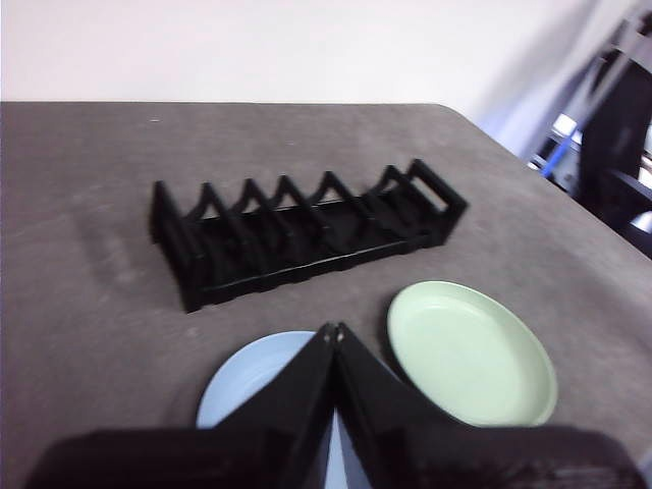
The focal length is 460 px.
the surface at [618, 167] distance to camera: 161.5 cm
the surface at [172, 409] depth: 39.2 cm
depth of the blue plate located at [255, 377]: 42.7 cm
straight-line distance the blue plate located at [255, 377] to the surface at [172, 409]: 7.4 cm
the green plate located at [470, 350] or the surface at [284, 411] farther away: the green plate located at [470, 350]
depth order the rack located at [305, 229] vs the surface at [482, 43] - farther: the surface at [482, 43]
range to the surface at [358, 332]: 51.7 cm
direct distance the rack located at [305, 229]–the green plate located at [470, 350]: 24.2 cm
